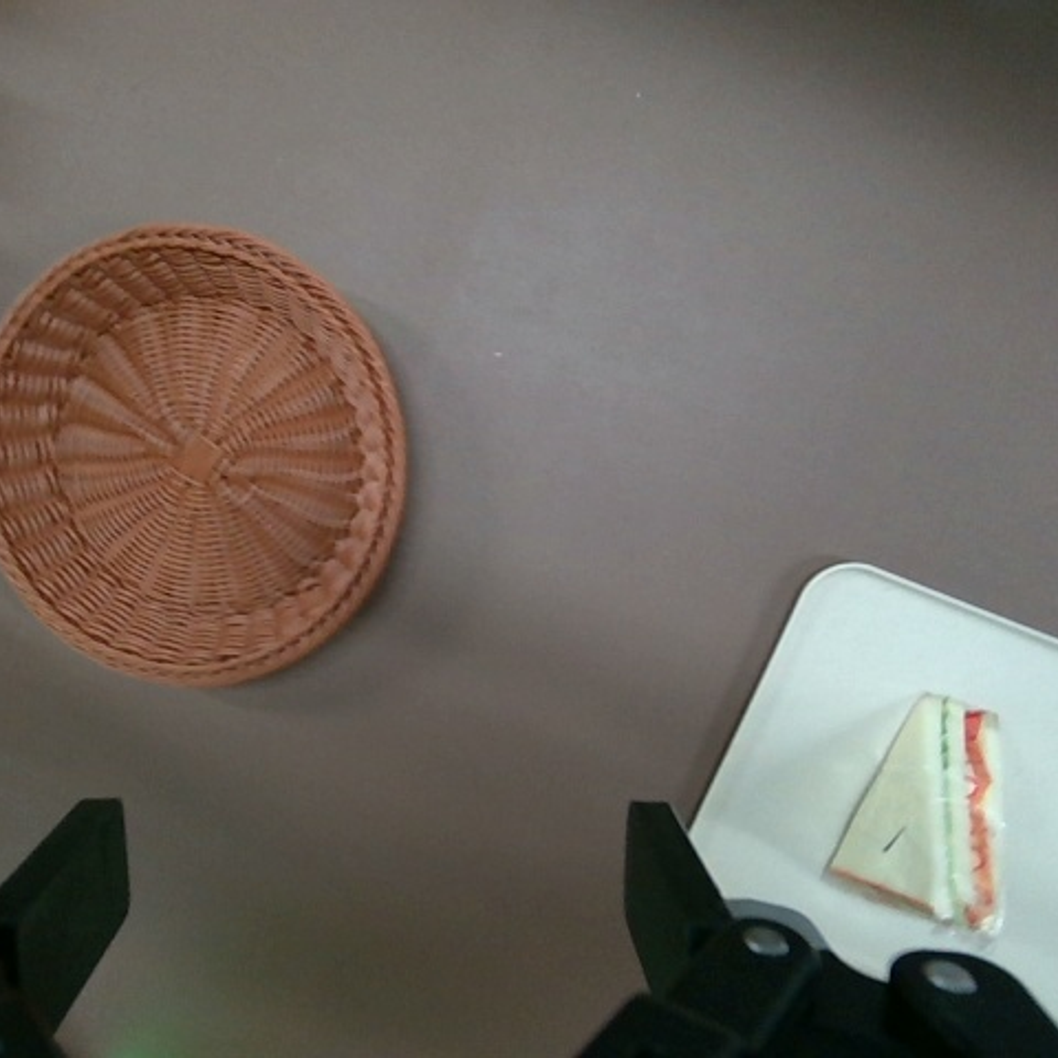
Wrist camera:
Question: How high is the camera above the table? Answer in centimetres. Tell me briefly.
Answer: The camera is 57.8cm above the table.

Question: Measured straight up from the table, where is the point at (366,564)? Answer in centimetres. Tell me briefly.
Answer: The point at (366,564) is 5.6cm above the table.

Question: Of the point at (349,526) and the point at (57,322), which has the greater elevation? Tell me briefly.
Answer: The one that's higher is the point at (57,322).

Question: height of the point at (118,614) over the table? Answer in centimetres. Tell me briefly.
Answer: The point at (118,614) is 3.0cm above the table.

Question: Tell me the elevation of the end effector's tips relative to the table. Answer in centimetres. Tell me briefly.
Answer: The fingertips are 42.5cm off the table.

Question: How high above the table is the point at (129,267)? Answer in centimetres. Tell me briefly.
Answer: Relative to the table, the height of the point at (129,267) is 4.2cm.

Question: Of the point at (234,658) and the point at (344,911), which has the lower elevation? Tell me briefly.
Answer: Of the point at (234,658) and the point at (344,911), the point at (344,911) is lower.

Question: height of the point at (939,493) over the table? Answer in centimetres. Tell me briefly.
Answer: Relative to the table, the height of the point at (939,493) is 0.0cm.

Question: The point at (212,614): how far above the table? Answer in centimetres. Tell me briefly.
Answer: Relative to the table, the height of the point at (212,614) is 1.8cm.

